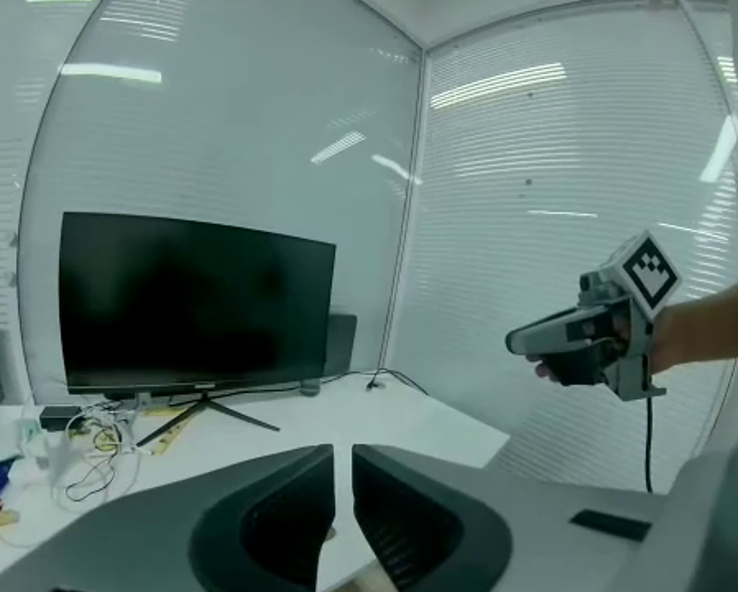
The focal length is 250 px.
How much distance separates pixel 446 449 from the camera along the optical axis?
21.42 inches

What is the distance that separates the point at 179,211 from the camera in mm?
534

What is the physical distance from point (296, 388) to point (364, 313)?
1.335 ft

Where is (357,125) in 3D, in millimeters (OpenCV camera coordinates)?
(-36, -658, 872)

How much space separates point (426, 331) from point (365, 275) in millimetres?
336

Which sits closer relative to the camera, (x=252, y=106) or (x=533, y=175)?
(x=252, y=106)

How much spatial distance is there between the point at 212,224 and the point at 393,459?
0.544m

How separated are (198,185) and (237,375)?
0.512 meters

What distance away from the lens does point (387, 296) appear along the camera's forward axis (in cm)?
108.9

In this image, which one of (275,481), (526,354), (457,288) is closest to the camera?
(275,481)

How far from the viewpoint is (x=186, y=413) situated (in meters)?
0.467

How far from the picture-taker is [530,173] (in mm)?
732

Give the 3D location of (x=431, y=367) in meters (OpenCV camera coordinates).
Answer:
(0.254, 0.284, 0.957)

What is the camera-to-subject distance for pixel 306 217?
2.588 ft

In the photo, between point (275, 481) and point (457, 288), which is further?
point (457, 288)

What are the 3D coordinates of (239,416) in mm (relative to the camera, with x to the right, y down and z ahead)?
(-325, 299, 526)

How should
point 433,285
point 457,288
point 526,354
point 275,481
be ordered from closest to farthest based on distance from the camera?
point 275,481 → point 526,354 → point 457,288 → point 433,285

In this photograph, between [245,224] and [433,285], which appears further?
[433,285]

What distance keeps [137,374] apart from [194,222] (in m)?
0.335

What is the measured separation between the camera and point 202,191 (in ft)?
1.858

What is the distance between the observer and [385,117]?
37.66 inches

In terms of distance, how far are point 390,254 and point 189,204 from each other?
76.6 cm

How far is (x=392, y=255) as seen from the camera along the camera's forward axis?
3.527 ft
